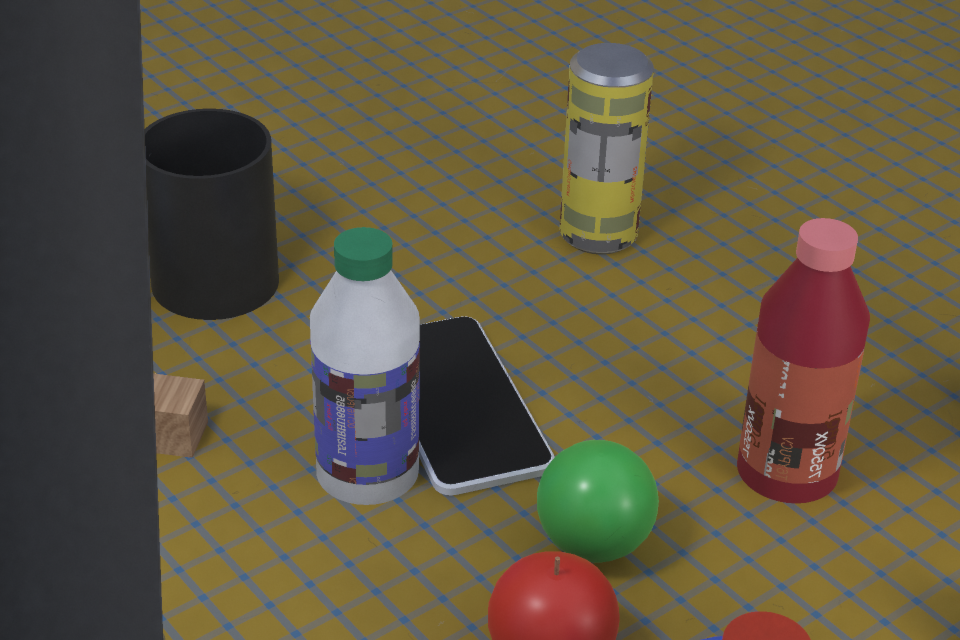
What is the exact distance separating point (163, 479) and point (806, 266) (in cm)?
37.3

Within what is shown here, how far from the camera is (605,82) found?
1.082m

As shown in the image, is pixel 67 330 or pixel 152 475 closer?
pixel 67 330

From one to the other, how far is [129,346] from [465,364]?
56.5cm

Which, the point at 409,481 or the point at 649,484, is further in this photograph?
the point at 409,481

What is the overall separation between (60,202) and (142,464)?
99 millimetres

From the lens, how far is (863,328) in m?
0.915

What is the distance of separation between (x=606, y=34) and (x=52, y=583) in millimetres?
979

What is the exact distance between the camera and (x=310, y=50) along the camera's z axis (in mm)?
1378

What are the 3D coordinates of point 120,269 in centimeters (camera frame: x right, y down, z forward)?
(-9.9, -1.4, 48.0)

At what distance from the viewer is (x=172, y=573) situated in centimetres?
91.9

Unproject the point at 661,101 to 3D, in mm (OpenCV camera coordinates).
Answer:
(138, -166, 1327)

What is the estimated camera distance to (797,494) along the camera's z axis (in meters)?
0.970

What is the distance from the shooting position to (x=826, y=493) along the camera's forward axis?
0.978 metres

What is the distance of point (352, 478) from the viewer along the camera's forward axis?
0.953 meters

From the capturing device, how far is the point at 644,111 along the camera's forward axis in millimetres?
1104
